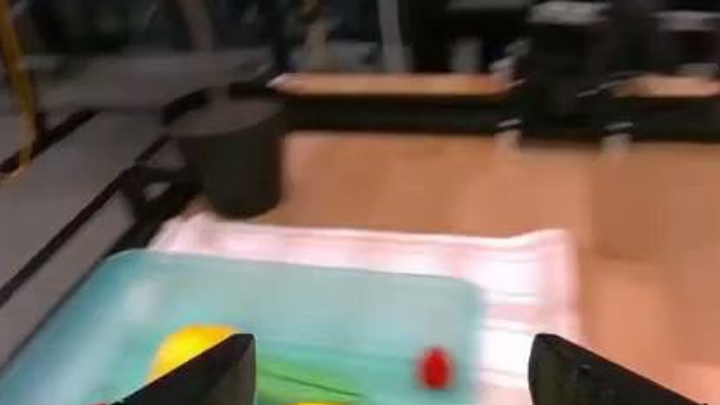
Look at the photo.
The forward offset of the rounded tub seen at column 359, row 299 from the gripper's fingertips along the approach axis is 0.30 m.
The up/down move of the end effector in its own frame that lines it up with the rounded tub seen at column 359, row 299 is 0.12 m down.
